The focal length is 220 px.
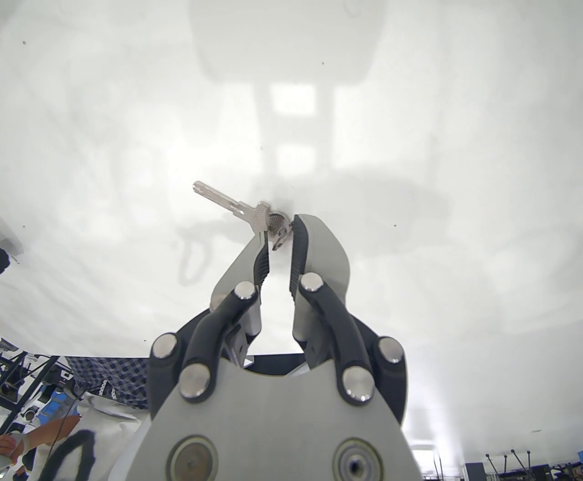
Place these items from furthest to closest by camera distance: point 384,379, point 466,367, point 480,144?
point 466,367 → point 480,144 → point 384,379

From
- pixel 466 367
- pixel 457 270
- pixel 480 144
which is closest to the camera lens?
pixel 480 144

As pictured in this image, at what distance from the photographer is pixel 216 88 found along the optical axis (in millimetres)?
87

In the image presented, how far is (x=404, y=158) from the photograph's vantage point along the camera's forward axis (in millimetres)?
91

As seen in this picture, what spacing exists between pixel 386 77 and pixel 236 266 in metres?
0.10

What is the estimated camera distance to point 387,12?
64mm

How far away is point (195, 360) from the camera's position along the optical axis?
62mm

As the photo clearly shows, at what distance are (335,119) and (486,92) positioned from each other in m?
0.06

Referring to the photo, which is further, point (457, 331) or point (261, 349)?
point (261, 349)

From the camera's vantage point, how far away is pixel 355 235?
0.394ft

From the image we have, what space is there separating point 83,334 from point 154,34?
39.4 centimetres

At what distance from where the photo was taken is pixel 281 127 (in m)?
0.09

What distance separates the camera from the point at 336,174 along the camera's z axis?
0.10 m

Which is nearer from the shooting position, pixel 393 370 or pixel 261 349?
pixel 393 370

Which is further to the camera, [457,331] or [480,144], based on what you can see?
[457,331]

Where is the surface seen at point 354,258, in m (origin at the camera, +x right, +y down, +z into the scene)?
(0.043, 0.015, 0.130)

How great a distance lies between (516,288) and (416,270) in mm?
68

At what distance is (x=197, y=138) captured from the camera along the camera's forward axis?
10.1 centimetres

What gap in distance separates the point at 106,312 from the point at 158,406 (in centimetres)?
24.7

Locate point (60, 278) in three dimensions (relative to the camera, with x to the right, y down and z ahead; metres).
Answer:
(-0.226, 0.045, 0.208)

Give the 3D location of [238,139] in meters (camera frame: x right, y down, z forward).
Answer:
(-0.020, -0.043, 0.098)

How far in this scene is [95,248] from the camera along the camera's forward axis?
167mm

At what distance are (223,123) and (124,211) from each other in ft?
0.30
